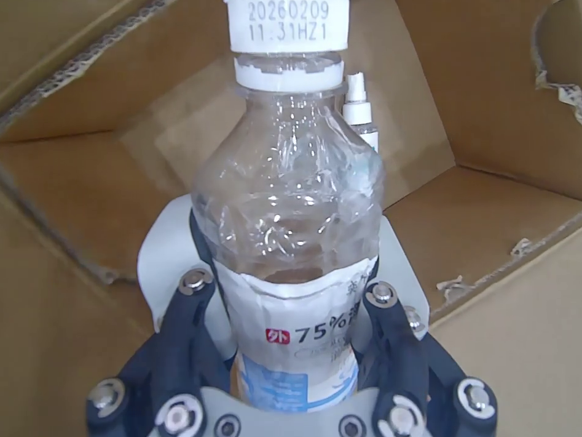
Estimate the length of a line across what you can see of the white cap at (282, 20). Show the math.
Real size ≈ 3.1 cm
Endpoints: (229, 21), (349, 19)
Size in pixels = √((349 − 229)² + (21 − 19)²) = 120 px
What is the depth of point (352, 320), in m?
0.10
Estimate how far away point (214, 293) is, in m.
0.09
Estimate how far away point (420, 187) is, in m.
0.28
